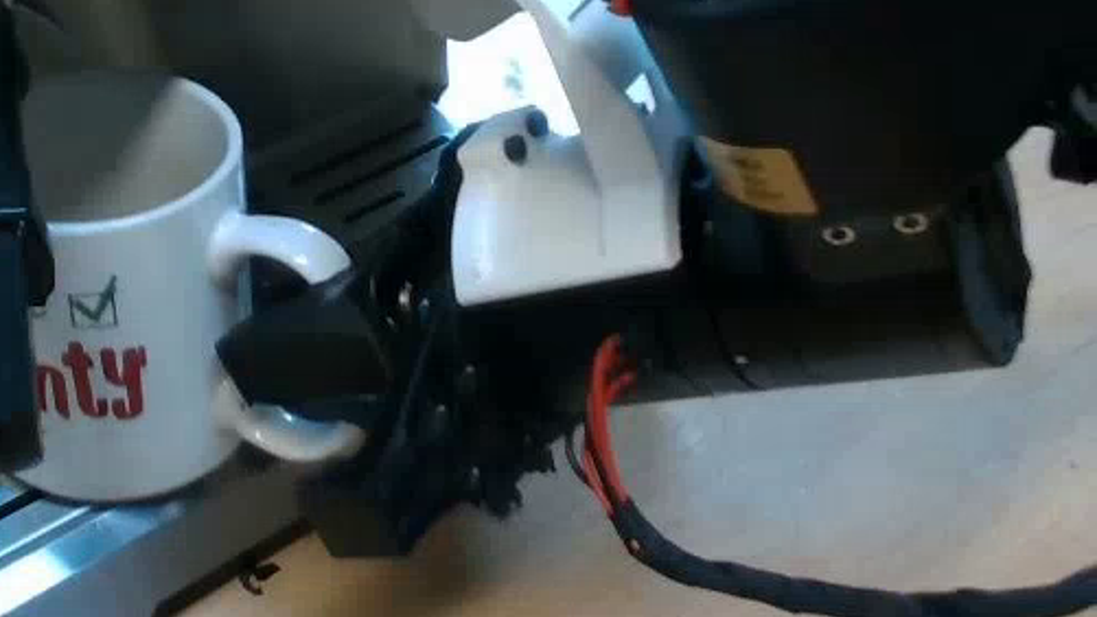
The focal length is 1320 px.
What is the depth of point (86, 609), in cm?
37.1
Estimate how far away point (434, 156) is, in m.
0.506
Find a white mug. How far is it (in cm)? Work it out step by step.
Pixel: (136, 163)
Edges: (192, 84), (192, 480)
Size in the image = 480 - 84 = 396 px
True size ≈ 10.9 cm
Depth = focal length · true size / size in the image = 1320 · 10.9 / 396 = 36.3 cm
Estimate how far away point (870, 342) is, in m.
0.249
